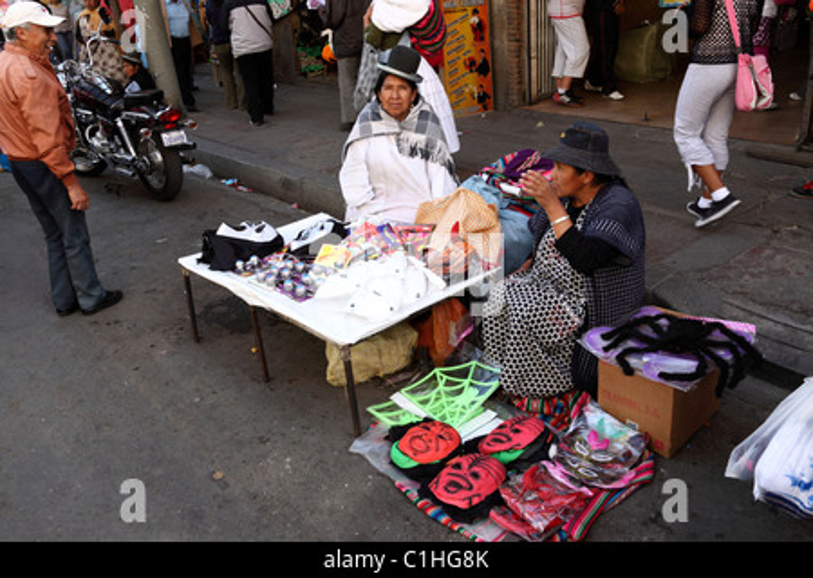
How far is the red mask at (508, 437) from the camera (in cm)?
331.2
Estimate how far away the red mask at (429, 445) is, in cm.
333.0
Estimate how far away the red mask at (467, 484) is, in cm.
306.1
